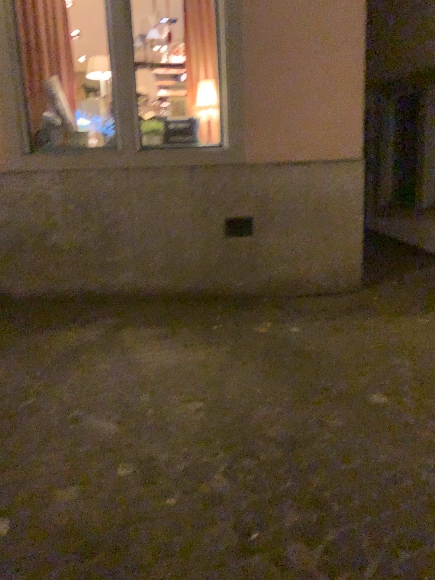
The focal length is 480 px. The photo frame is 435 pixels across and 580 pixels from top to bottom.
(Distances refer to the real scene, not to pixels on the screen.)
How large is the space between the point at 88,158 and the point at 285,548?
3909mm

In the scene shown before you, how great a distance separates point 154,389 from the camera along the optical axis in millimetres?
3012

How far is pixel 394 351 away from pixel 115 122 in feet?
10.8

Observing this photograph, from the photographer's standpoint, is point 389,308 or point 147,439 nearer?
point 147,439

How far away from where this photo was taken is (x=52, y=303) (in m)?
4.78

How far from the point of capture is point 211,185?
489cm

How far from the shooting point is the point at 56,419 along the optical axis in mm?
2641

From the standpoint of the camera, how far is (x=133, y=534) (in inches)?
72.0

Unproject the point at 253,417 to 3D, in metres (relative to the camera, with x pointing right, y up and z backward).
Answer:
(0.21, -0.75, -2.71)

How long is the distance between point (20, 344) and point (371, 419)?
2643mm

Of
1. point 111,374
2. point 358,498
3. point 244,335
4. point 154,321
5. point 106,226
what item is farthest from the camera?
point 106,226

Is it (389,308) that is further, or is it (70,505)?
(389,308)

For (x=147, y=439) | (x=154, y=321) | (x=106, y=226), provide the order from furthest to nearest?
1. (x=106, y=226)
2. (x=154, y=321)
3. (x=147, y=439)

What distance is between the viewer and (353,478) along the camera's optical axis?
2.20 meters

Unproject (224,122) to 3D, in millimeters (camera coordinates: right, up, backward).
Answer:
(79, 1634, -4879)

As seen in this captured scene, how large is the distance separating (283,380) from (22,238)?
292 centimetres

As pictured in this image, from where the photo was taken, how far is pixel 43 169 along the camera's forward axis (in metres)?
4.56

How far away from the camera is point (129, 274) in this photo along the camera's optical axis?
4867 millimetres

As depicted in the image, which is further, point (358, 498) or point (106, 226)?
point (106, 226)

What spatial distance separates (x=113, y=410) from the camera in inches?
108

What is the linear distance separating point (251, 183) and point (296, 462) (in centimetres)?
326

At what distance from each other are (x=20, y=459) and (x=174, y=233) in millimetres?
2991

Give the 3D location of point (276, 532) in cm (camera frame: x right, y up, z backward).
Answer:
(23, -97, -187)
